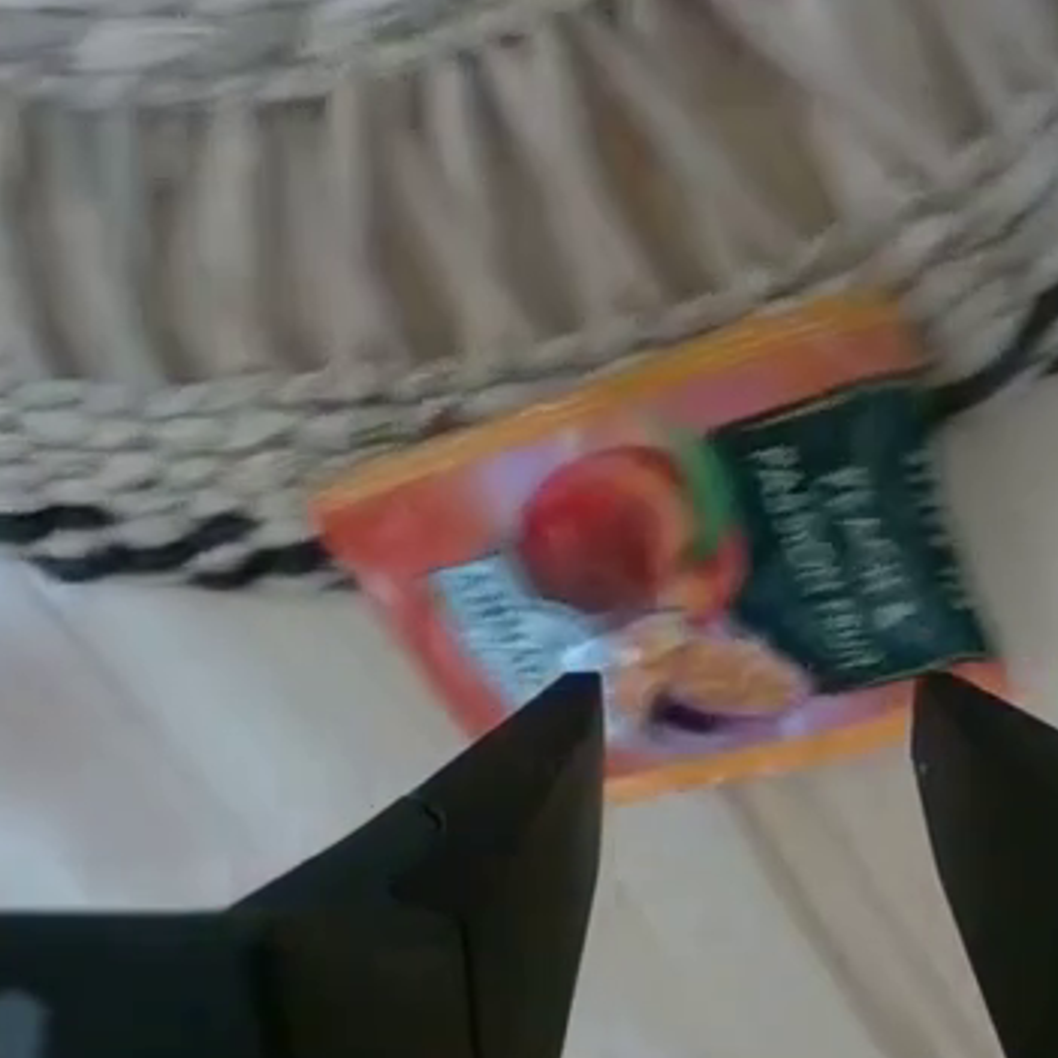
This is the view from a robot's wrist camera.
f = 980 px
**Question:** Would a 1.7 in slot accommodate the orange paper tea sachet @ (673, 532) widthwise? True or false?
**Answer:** false

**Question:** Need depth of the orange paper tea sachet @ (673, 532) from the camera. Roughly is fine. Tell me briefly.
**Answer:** The z-distance from the camera to the orange paper tea sachet @ (673, 532) is 12 cm.

